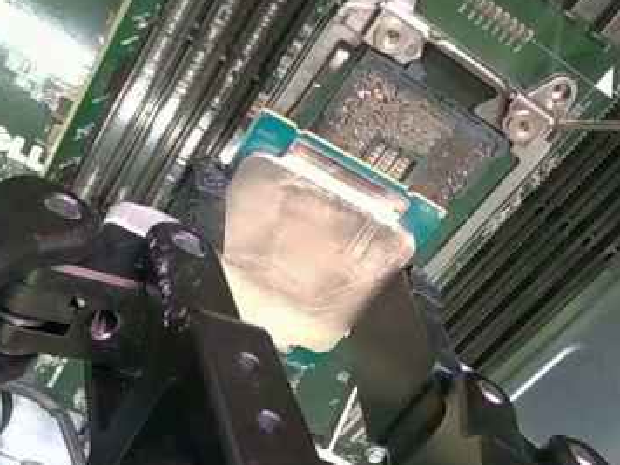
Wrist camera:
In this image, point (559, 373) is behind point (161, 80) by roughly 48 millimetres.
In this image, point (485, 227) is behind point (465, 54) by roughly 31 millimetres.
In this image, point (434, 209) is behind point (293, 404) by roughly 65 millimetres.
